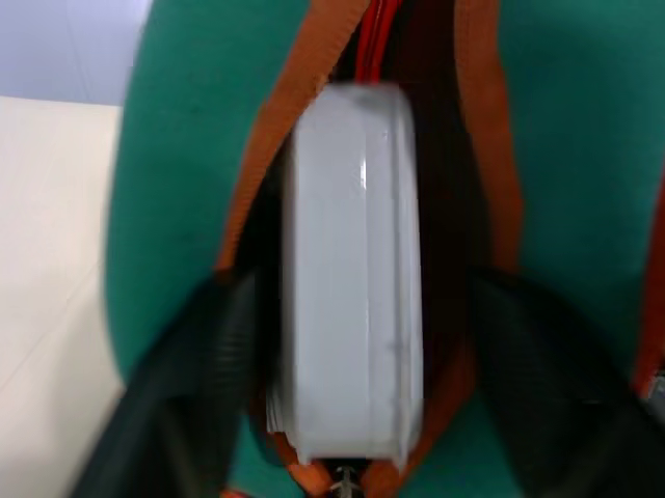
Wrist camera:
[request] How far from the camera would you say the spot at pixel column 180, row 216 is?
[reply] Close to 3.2 in.
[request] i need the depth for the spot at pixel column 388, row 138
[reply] The camera is 3.2 in from the spot at pixel column 388, row 138.
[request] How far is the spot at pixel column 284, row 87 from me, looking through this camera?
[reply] 3.0 in from the camera.
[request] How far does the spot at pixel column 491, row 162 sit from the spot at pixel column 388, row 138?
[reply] 0.9 in or so.
